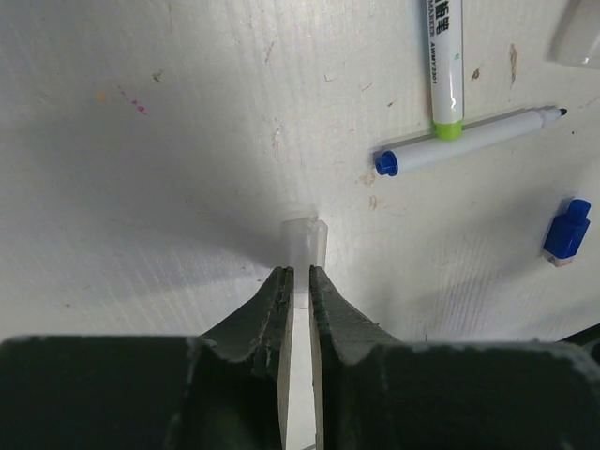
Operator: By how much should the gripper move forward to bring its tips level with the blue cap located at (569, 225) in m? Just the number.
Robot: 0.046
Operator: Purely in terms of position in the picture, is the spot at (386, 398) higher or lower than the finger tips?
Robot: Lower.
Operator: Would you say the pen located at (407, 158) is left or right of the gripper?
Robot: right
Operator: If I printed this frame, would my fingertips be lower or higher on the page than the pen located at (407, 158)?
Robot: Lower.
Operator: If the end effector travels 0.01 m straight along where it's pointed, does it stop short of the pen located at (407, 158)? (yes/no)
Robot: Yes.
